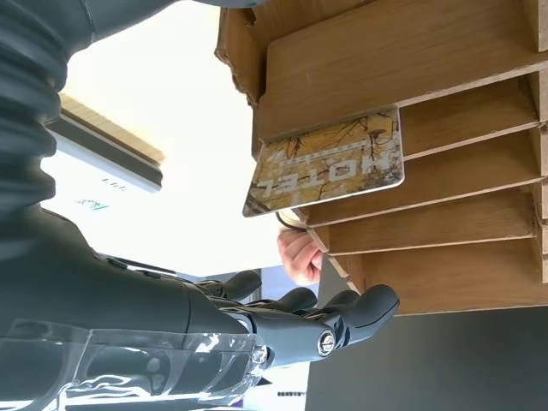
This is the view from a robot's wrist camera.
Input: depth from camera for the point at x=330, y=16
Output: 0.156 m
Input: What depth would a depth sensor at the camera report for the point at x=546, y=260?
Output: 0.172 m
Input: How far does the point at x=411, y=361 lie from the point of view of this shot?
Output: 0.268 m
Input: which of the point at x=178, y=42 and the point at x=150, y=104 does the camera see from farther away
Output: the point at x=150, y=104
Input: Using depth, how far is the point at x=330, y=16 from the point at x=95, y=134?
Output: 0.201 m
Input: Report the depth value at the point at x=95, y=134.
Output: 0.281 m
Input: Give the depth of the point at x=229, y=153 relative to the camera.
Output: 0.324 m
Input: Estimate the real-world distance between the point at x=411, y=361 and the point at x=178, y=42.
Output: 0.267 m
